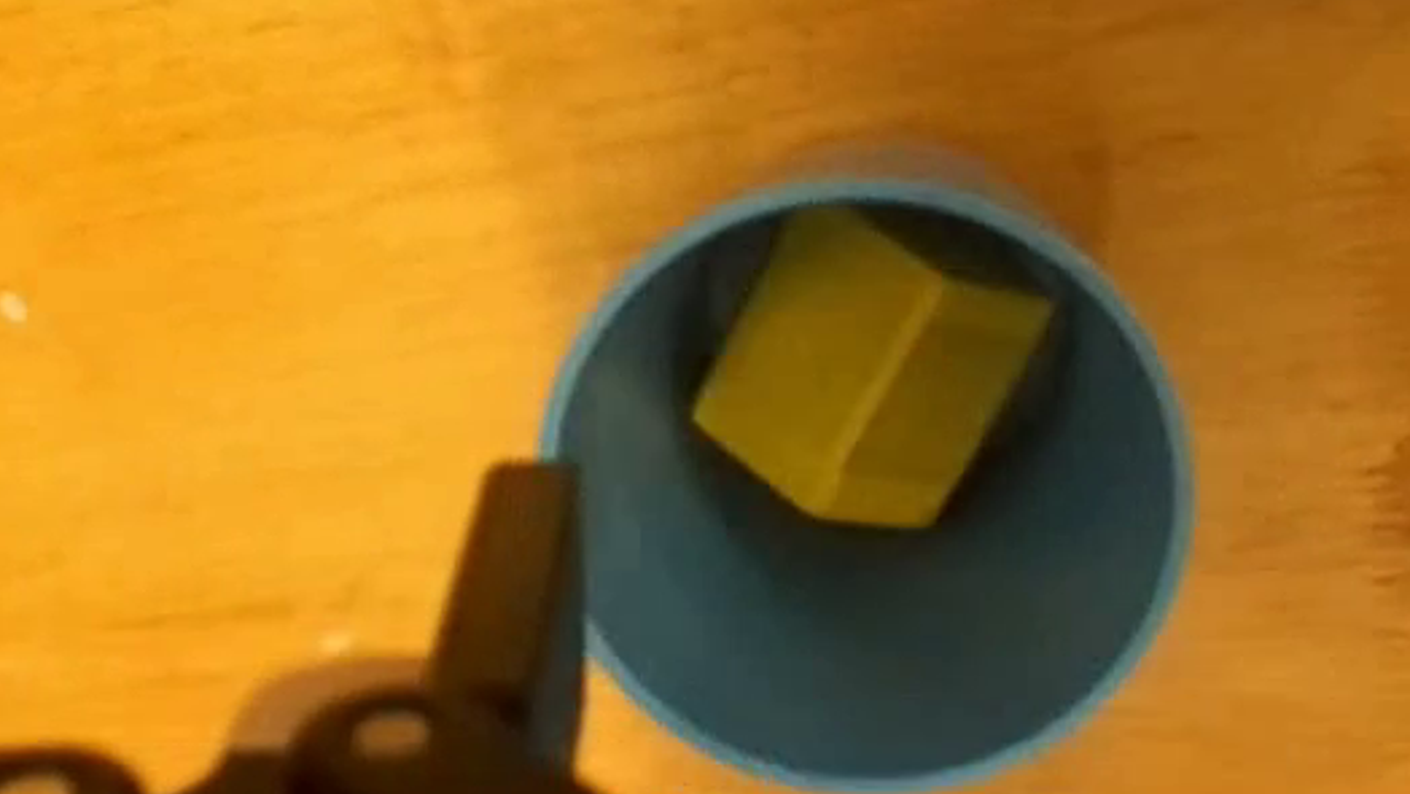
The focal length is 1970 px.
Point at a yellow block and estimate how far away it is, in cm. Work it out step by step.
Pixel: (859, 378)
Opposite edges: (795, 510), (929, 258)
Size in pixels = √((929 - 795)² + (510 - 258)²) = 285 px
Real size ≈ 4.2 cm
Distance = focal length · real size / size in pixels = 1970 · 4.2 / 285 = 29.0 cm
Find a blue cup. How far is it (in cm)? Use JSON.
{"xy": [902, 676], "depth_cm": 27.0}
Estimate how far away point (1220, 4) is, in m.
0.300
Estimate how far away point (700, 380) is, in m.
0.302
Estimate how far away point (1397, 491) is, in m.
0.321
